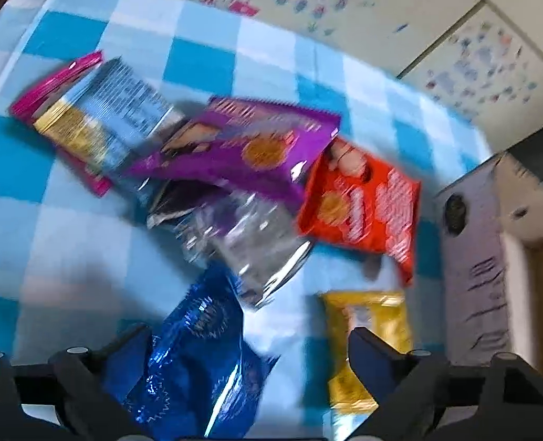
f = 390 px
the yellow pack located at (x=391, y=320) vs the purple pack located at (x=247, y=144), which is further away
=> Of the two, the yellow pack located at (x=391, y=320) and the purple pack located at (x=247, y=144), the farther is the yellow pack.
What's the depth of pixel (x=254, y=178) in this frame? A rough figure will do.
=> Pixel (x=254, y=178) lies at roughly 0.18 metres from the camera.
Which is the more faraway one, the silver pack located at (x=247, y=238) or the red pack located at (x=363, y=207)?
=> Comparing how far the silver pack located at (x=247, y=238) and the red pack located at (x=363, y=207) are from the camera, the farther is the red pack.
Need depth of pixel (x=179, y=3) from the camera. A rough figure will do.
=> From the look of it, pixel (x=179, y=3) is 0.30 metres from the camera.
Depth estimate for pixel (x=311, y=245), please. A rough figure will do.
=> Along the camera's viewing axis, pixel (x=311, y=245) is 0.23 metres out.
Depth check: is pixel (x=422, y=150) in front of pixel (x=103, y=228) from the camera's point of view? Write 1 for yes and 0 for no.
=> 0
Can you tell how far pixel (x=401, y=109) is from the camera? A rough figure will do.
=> From the look of it, pixel (x=401, y=109) is 0.38 metres from the camera.
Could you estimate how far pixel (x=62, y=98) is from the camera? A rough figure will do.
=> The distance from the camera to pixel (x=62, y=98) comes out to 0.19 metres.
